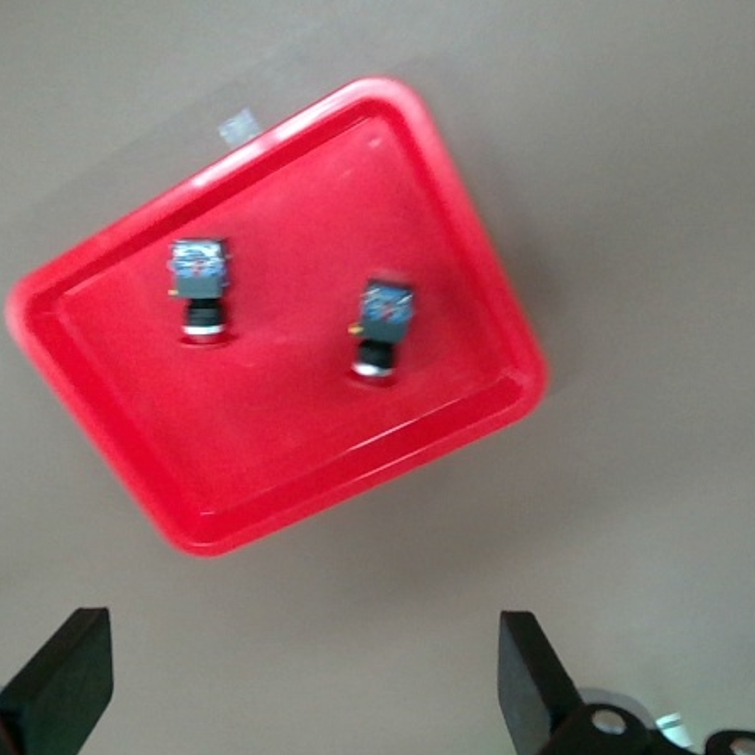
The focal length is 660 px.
<question>distance gripper fingertips→the red tray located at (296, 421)? Round it.</question>
<answer>37 centimeters</answer>
